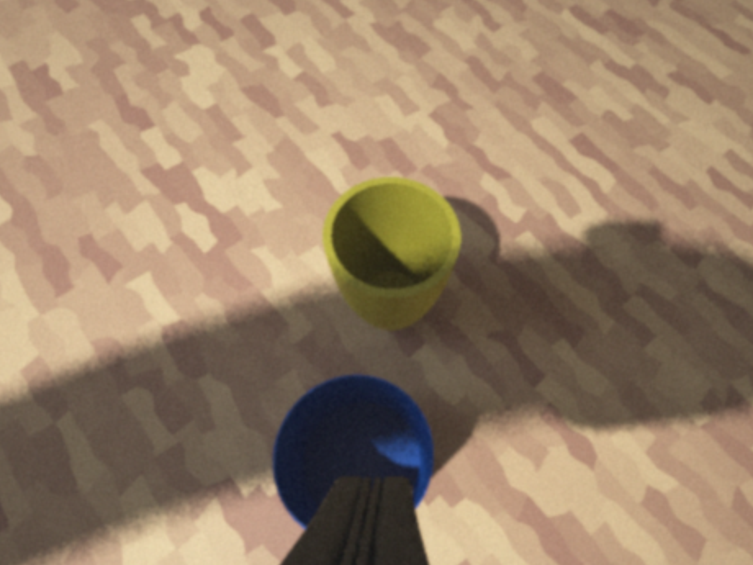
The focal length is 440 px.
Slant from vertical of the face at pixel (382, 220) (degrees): 5
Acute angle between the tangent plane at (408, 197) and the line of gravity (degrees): 1
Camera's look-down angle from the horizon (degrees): 66
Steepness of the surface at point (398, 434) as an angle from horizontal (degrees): 0
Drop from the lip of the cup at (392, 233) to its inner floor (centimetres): 8.2
